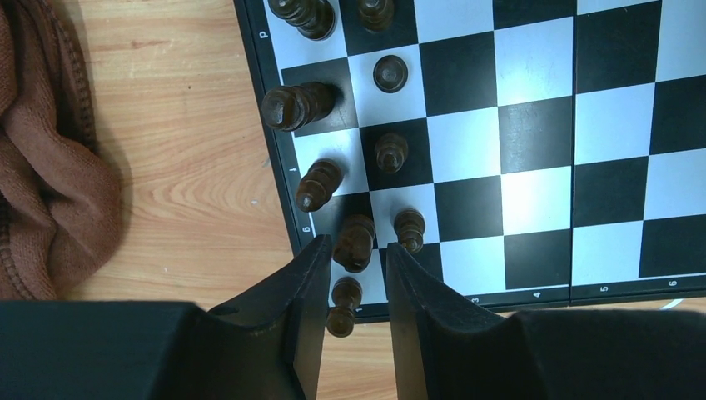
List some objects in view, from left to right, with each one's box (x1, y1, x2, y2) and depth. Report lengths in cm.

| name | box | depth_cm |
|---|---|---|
| brown towel | [0, 0, 121, 299] | 19.6 |
| black and white chessboard | [236, 0, 706, 319] | 16.4 |
| dark brown chess piece | [261, 82, 335, 132] | 11.8 |
| dark brown chess piece | [296, 159, 343, 212] | 15.5 |
| dark brown chess piece | [326, 277, 362, 338] | 18.7 |
| dark brown chess piece | [333, 214, 375, 273] | 15.5 |
| dark brown chess piece | [373, 55, 408, 93] | 14.7 |
| dark brown chess piece | [375, 132, 409, 173] | 14.6 |
| dark brown chess piece | [393, 209, 425, 254] | 16.8 |

